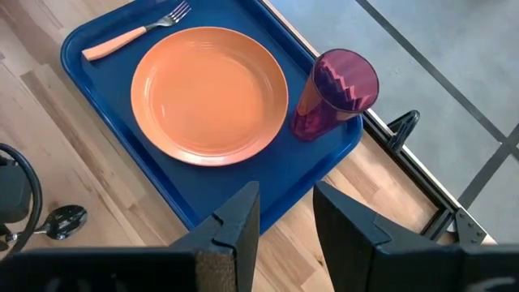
**Judging by the photo, is the wooden handle at (94, 53) more to the left or more to the right than the cup at (339, 94)?**
left

**For a robot that picked up the spoon at (66, 220), which way would it carry it to reach the plate at (209, 89), left or right in the frame?**
right

**Compared to the spoon at (66, 220), which way vertically is the cup at (339, 94) in the image, down or up?**
up

**In terms of width, is the plate at (209, 89) smaller than 60 centimetres? (Y/N)**
Y.

**To get to the spoon at (66, 220), does the plate at (209, 89) need to travel up or down in the frame?**
down

**For the spoon at (66, 220) to reach the wooden handle at (94, 53), which vertical direction in the image does it need to move?**
up

